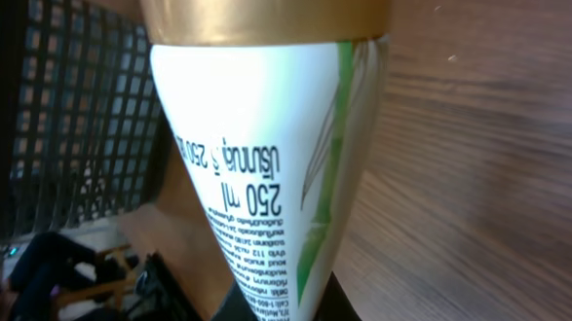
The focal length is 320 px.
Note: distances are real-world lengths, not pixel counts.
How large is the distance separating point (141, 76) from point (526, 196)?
20.99 inches

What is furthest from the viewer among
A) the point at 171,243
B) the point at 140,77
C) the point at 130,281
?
the point at 130,281

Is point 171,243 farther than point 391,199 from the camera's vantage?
Yes

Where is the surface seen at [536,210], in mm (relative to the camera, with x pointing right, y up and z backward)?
(197, -39, -247)

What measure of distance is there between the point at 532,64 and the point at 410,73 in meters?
0.098

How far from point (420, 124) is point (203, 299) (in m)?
0.447

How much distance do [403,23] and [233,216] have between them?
33.1cm

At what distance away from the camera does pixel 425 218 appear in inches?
11.90

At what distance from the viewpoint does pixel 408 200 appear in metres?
0.314

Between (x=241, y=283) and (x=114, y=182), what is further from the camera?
(x=114, y=182)

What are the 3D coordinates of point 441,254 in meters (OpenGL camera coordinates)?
(0.144, -0.087, -0.291)

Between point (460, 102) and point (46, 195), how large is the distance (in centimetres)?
57.0

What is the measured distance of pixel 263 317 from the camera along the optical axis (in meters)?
0.065

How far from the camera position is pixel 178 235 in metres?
0.595

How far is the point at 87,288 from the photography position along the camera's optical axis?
1958mm

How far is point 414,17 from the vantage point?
31.6cm

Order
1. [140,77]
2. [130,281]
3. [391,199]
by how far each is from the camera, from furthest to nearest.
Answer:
[130,281], [140,77], [391,199]

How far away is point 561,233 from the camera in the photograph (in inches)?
9.33

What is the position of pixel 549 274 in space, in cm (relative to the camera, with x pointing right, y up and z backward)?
(20.1, -8.8, -24.1)

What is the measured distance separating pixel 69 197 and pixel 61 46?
241 mm

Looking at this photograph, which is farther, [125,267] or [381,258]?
[125,267]

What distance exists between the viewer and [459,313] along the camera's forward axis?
0.280 metres

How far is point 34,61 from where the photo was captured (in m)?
0.397
